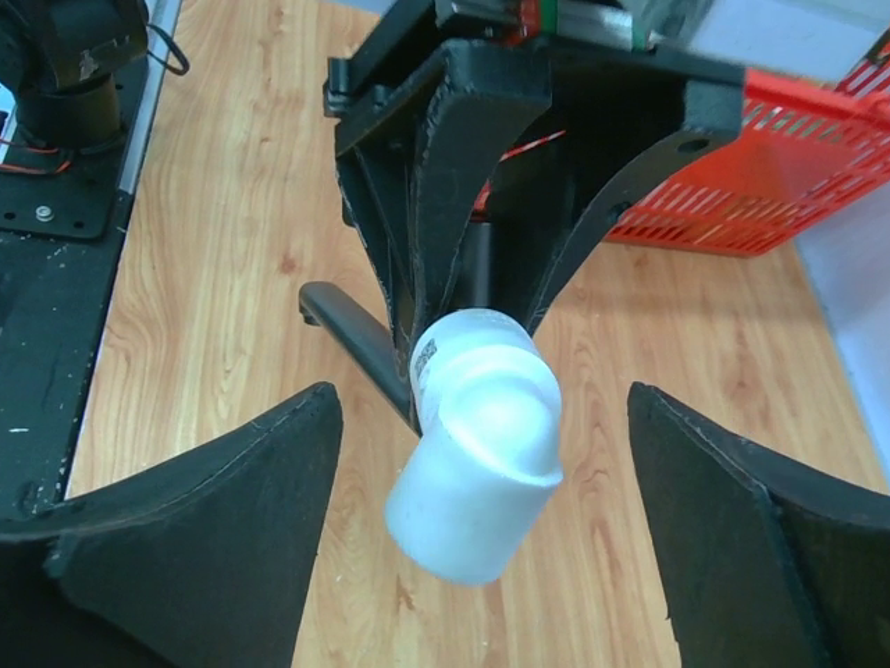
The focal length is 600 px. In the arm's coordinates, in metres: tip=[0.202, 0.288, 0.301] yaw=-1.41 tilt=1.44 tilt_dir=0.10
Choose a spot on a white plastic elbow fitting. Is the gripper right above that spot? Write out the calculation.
White plastic elbow fitting: pixel (477, 483)
Going straight down, the gripper lands at: (466, 402)
Gap right in the image ≈ -0.002 m
Gap up in the image ≈ -0.024 m
Image right, in the arm's axes = (cos(yaw), sin(yaw)) = (cos(-1.41), sin(-1.41)) = (0.160, -0.987)
Image up, in the arm's axes = (-sin(yaw), cos(yaw)) = (0.987, 0.160)
Move = gap right × image right + gap up × image up = -0.002 × (0.160, -0.987) + (-0.024) × (0.987, 0.160) = (-0.024, -0.002) m
Goal = tip + move = (0.202, 0.288) + (-0.024, -0.002) = (0.178, 0.286) m
Distance to move = √((-0.024)² + (-0.002)²) = 0.024 m
Lined up (within 0.02 m)? 0.024 ≥ 0.02, so no
